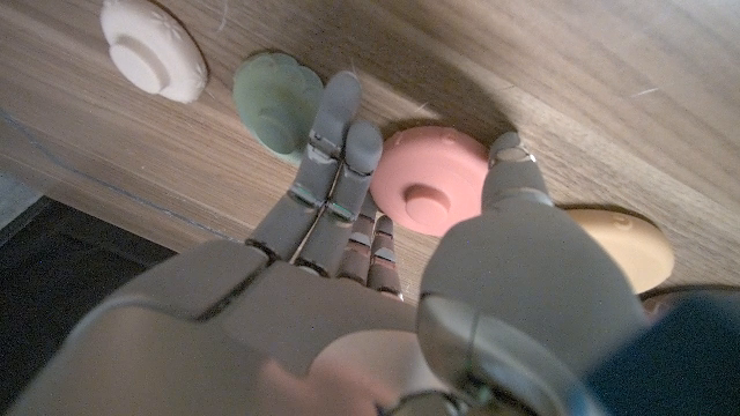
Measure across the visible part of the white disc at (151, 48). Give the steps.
Actual span ≈ 4.2 cm
Opposite edges: (124, 75), (178, 22)
Span in pixels = √((178 - 124)² + (75 - 22)²) = 76 px
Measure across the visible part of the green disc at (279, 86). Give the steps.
Actual span ≈ 4.6 cm
Opposite edges: (258, 140), (291, 56)
Span in pixels = √((291 - 258)² + (140 - 56)²) = 90 px
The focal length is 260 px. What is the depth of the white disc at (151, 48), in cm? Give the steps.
Depth = focal length · actual span / span in pixels = 260 · 4.2 / 76 = 14.4 cm
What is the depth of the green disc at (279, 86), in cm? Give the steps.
Depth = focal length · actual span / span in pixels = 260 · 4.6 / 90 = 13.3 cm
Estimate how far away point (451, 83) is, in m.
0.122
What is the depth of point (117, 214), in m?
0.484
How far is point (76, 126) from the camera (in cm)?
26.8
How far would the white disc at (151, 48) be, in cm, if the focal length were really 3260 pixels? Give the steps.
Depth = focal length · actual span / span in pixels = 3260 · 4.2 / 76 = 180.2 cm
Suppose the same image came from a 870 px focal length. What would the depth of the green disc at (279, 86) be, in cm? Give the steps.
Depth = focal length · actual span / span in pixels = 870 · 4.6 / 90 = 44.5 cm
